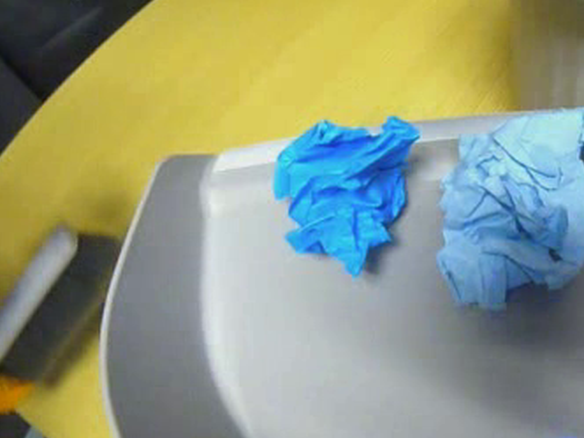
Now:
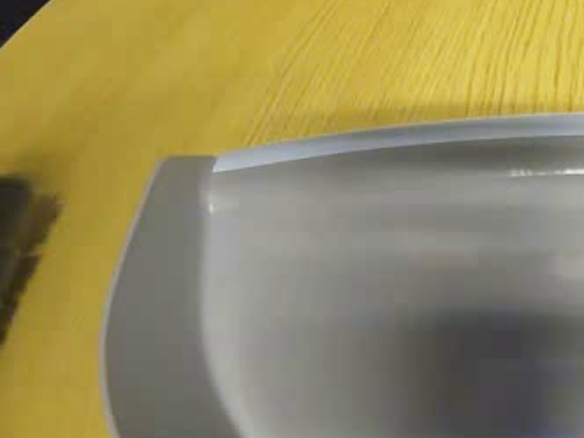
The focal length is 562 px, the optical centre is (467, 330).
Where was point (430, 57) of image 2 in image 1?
hidden
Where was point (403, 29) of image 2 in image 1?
hidden
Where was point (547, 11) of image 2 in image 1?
hidden
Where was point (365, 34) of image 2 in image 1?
hidden
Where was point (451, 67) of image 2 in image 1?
hidden
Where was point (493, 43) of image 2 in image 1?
hidden
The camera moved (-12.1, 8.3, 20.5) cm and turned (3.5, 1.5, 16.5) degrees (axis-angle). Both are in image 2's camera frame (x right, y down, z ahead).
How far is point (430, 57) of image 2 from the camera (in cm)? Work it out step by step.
Same point in image 1: hidden, so can't triangulate
Depth by eye ≈ 21.9 cm
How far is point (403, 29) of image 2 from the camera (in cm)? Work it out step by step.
Same point in image 1: hidden, so can't triangulate
Depth by eye ≈ 22.9 cm
